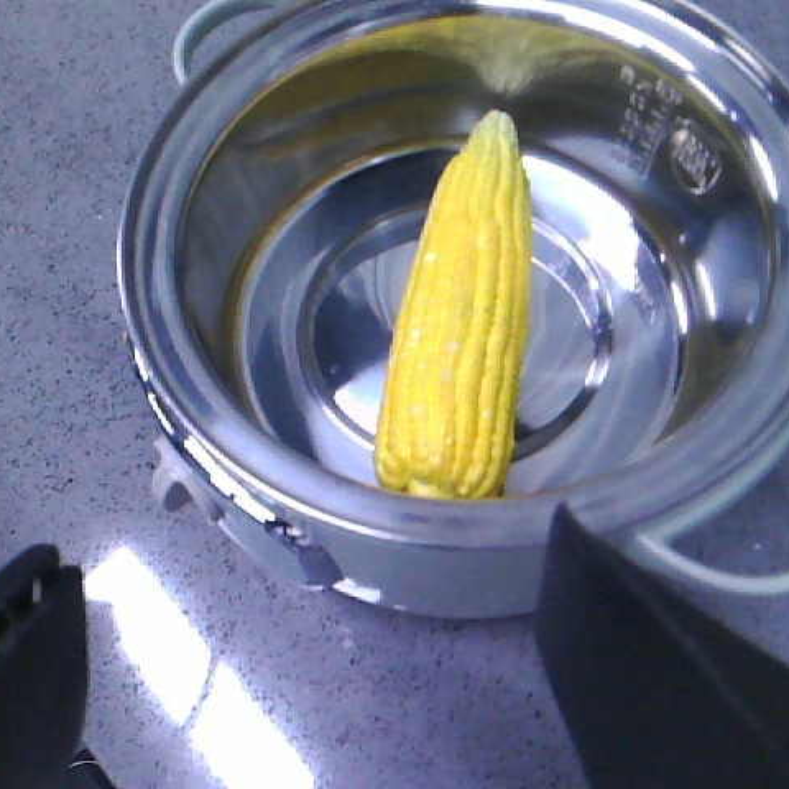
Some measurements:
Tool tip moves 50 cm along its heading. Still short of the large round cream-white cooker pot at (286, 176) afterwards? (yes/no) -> No.
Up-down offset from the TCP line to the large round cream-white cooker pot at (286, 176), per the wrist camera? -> Up by 2.8 cm.
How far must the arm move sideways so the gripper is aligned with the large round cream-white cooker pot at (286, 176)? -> Left by 0.7 cm.
